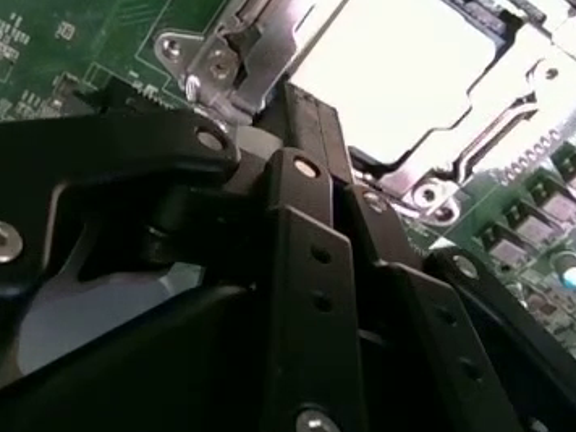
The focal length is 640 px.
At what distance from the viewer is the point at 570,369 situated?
109 millimetres

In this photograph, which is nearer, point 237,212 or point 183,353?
point 183,353

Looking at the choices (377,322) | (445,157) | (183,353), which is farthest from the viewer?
(445,157)

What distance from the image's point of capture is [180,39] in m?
0.16

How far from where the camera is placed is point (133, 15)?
159mm

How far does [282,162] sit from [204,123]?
16 mm

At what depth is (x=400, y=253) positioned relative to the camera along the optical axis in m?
0.12

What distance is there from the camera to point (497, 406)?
0.09 meters

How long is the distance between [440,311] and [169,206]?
0.05 m

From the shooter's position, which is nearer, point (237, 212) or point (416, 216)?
point (237, 212)

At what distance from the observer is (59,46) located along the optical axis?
0.16 meters

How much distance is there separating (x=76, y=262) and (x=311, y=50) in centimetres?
8.5

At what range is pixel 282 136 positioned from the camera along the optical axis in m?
0.14

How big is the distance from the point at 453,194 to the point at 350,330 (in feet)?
0.39

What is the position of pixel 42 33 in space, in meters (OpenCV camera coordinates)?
(-0.064, -0.048, 0.161)

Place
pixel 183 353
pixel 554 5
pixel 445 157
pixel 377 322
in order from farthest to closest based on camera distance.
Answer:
pixel 445 157, pixel 554 5, pixel 377 322, pixel 183 353

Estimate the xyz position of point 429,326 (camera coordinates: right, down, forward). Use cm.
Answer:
(2.0, 1.5, 9.3)

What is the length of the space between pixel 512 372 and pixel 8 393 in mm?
79

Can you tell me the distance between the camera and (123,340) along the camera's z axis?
76 mm

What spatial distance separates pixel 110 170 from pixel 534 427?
0.247 feet

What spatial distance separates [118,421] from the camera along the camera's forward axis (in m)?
0.07

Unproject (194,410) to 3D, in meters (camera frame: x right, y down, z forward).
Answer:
(-0.010, 0.021, 0.072)

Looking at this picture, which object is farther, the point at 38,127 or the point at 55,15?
the point at 55,15
